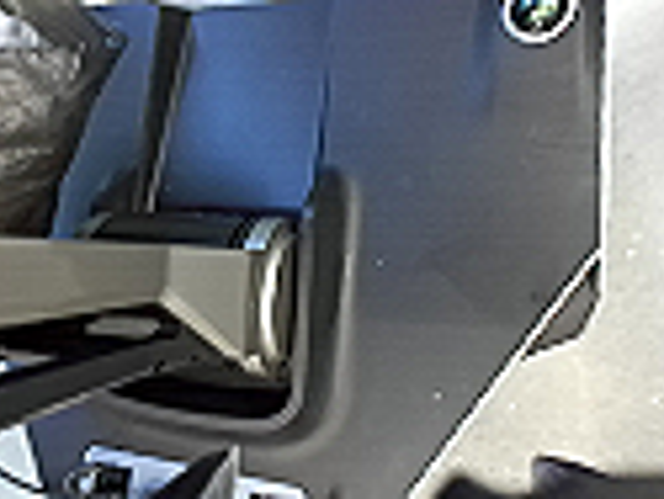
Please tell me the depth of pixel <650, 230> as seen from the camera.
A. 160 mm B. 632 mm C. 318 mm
B
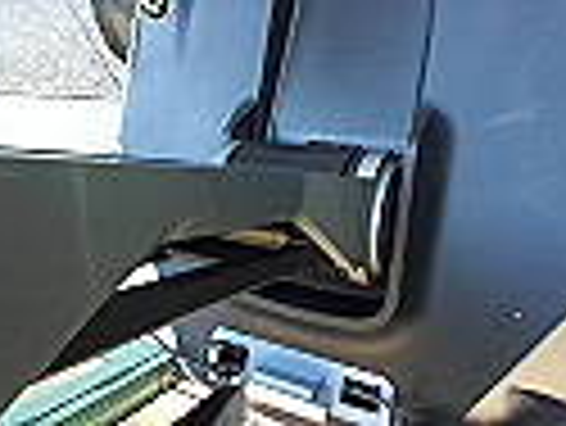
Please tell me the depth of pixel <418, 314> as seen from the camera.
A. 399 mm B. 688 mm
A
